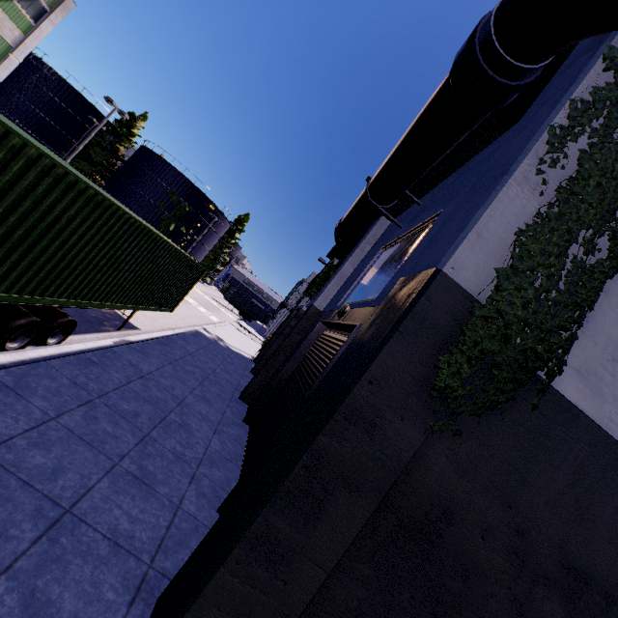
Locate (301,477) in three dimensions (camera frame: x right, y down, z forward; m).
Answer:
(-0.07, 1.63, 2.98)

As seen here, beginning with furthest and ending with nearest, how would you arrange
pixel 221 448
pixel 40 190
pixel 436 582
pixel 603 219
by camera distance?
pixel 221 448 > pixel 40 190 > pixel 436 582 > pixel 603 219

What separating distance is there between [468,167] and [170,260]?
874 centimetres

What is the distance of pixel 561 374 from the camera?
12.7 ft

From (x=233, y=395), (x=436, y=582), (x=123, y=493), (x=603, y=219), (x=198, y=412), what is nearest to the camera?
(x=603, y=219)

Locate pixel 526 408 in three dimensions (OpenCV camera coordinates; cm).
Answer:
(270, 124, 383)

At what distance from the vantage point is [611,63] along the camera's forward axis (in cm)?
346

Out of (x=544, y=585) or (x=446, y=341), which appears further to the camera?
(x=544, y=585)

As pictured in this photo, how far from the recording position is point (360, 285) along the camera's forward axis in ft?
33.4

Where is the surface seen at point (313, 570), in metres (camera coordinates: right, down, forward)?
(0.04, 2.51, 2.97)

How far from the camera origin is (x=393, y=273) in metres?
7.45

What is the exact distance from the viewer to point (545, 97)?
412 cm

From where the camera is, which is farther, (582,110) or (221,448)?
(221,448)

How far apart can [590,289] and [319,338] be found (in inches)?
308

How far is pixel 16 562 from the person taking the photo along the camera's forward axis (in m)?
3.08

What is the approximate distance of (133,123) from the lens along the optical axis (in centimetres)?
4841

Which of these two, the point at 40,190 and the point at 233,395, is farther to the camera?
the point at 233,395

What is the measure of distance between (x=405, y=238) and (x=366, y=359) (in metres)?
6.74

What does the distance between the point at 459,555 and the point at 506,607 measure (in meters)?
0.91

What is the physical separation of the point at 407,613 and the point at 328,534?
1757 mm

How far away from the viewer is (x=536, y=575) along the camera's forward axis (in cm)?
379

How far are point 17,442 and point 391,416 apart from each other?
4.98 m

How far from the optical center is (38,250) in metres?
4.99
